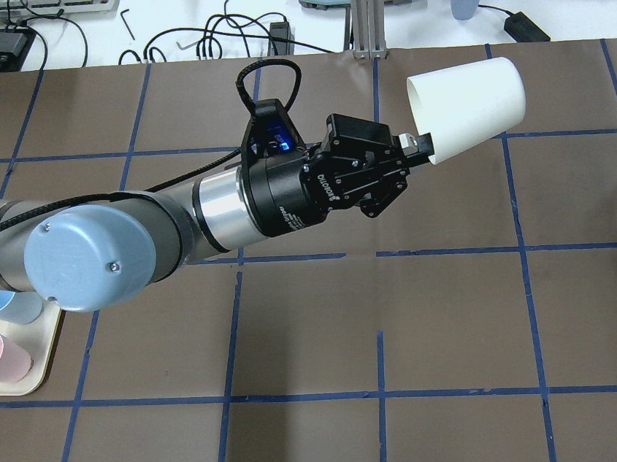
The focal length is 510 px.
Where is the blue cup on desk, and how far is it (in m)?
(462, 9), 1.180 m
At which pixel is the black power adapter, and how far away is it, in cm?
(523, 29), 115.2 cm
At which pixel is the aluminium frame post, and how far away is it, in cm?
(369, 16), 97.1 cm
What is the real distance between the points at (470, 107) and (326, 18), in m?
0.965
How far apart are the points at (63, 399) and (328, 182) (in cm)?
62.6
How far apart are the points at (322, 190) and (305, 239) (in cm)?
43.0
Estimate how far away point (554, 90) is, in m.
1.006
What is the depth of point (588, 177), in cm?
92.0
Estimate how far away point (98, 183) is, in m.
0.982
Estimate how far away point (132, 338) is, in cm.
84.5
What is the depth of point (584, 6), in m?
1.211
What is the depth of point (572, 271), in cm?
85.1
